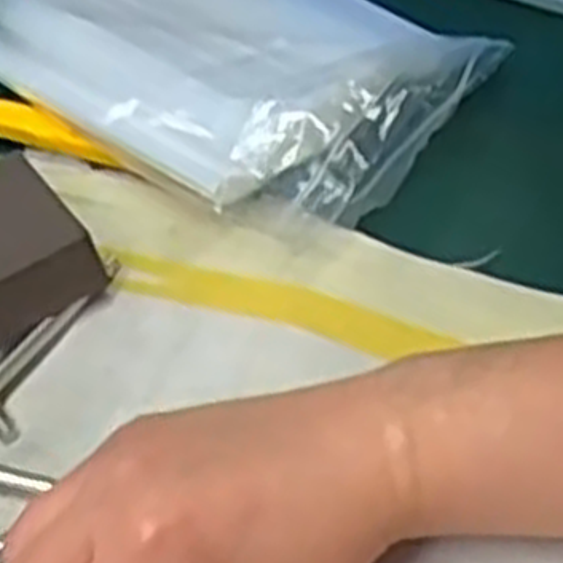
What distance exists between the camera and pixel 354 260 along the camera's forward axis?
0.46m

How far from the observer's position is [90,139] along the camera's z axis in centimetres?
51.5

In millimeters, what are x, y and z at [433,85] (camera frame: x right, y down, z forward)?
(62, -80, 508)

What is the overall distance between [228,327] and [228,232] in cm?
4.4

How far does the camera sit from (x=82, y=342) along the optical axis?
1.530 feet

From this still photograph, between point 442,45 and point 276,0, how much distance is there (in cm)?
7.5

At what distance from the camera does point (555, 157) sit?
494mm

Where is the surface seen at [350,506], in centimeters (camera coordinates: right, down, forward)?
(1.9, 6.1, 33.9)

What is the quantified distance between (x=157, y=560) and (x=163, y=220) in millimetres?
199

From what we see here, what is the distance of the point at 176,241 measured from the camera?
19.26 inches

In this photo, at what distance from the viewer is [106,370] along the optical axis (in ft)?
1.50

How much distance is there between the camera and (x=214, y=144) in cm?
47.3

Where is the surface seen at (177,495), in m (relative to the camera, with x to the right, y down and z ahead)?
(-0.027, 0.055, 0.324)

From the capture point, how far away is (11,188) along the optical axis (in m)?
0.48

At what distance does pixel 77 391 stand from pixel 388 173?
142 mm

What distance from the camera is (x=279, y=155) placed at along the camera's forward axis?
1.518 ft

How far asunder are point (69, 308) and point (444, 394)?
17.0 cm

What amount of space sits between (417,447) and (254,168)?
15.7 cm
